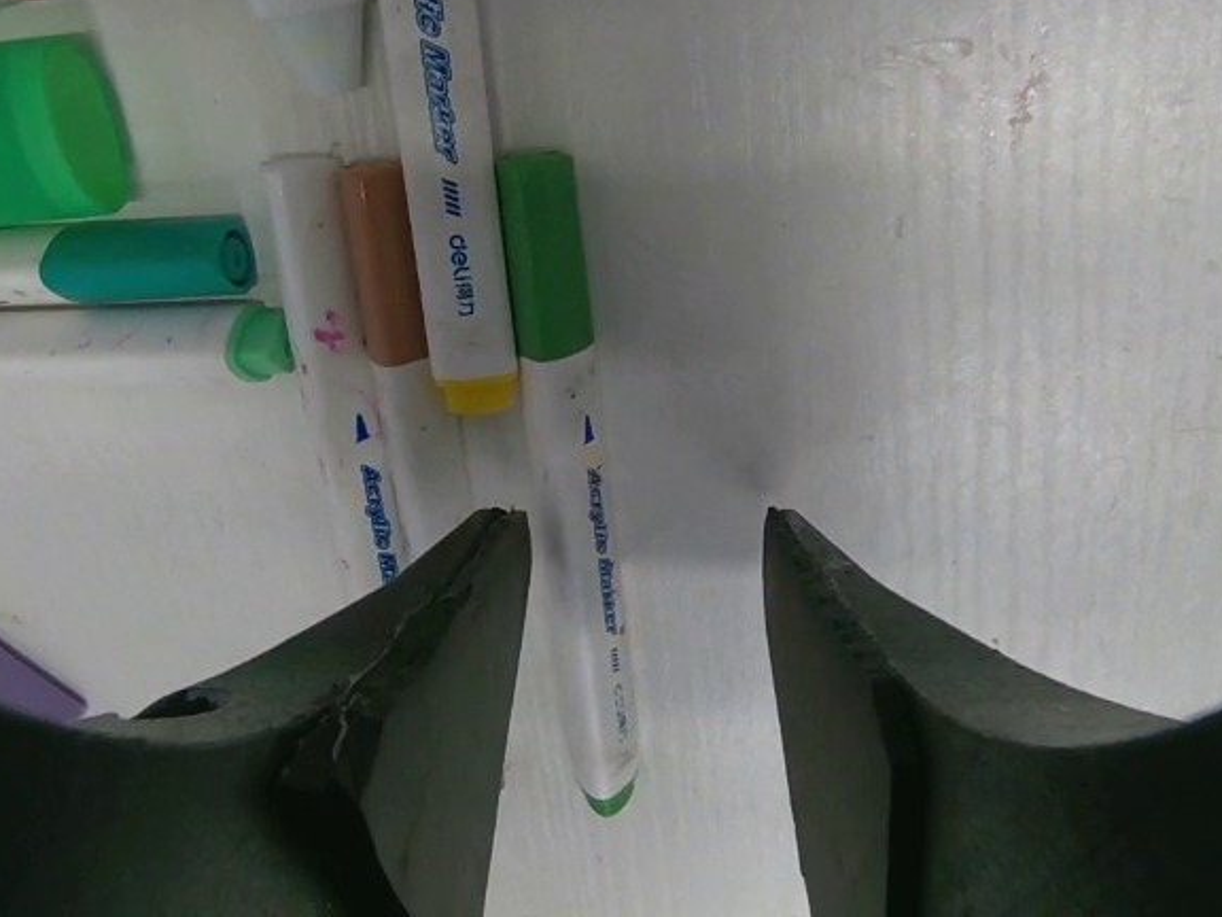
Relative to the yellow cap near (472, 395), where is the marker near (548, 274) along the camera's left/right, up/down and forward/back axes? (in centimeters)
right: 1.3 / up: 1.8 / back: 0.6

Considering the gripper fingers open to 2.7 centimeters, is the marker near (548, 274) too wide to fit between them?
No

